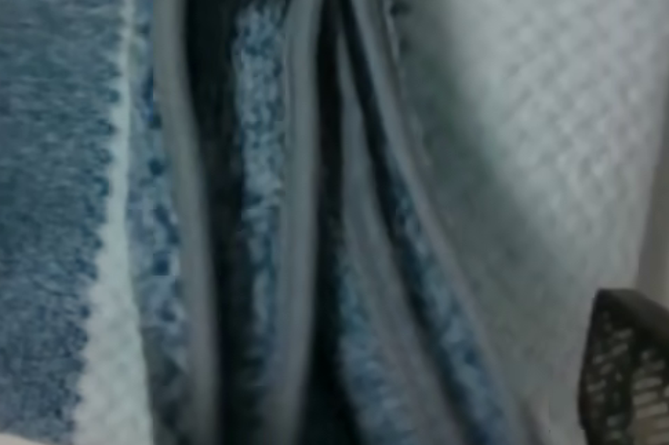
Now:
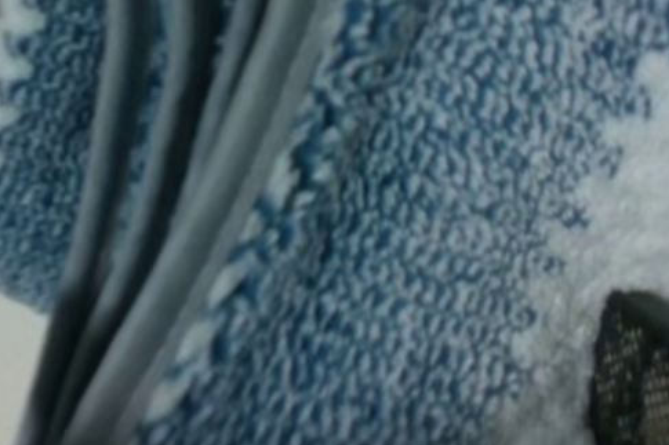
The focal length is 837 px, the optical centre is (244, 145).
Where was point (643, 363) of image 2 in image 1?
on the gripper
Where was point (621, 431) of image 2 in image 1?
on the gripper
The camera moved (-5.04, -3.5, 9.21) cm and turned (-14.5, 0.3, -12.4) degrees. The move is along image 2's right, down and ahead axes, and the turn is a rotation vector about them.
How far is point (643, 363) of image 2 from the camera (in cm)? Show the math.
Match in image 1: it moves with the camera, so can't triangulate
Estimated depth ≈ 10.6 cm
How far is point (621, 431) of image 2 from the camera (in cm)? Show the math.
Match in image 1: it moves with the camera, so can't triangulate
Estimated depth ≈ 11.3 cm
